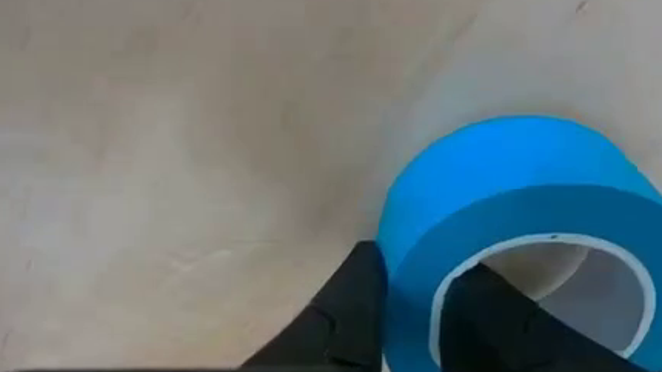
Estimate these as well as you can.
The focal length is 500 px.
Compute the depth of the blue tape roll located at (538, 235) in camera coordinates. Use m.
About 0.084 m.
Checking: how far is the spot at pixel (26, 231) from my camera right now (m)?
About 0.101 m.
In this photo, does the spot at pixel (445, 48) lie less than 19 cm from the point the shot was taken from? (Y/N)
Y.
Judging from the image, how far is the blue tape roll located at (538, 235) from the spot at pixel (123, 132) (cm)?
About 7.6 cm.
